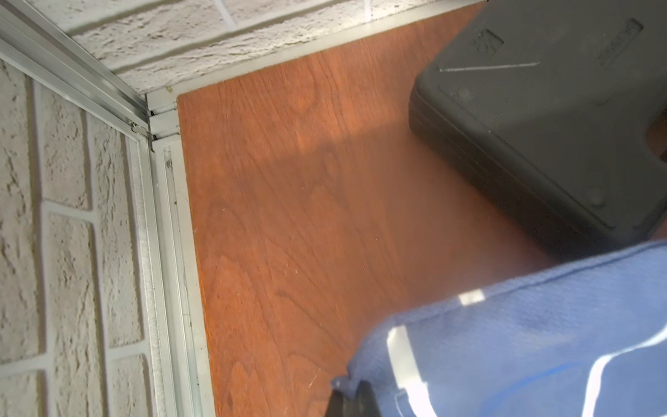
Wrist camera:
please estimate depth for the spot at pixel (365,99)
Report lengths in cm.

30.2 cm

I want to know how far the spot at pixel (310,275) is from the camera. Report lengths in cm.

26.8 cm

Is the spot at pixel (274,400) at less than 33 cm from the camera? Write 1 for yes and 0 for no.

1

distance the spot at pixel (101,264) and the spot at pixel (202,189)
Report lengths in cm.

11.6 cm

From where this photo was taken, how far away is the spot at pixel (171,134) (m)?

0.360 m

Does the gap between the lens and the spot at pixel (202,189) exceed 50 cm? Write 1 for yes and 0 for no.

0

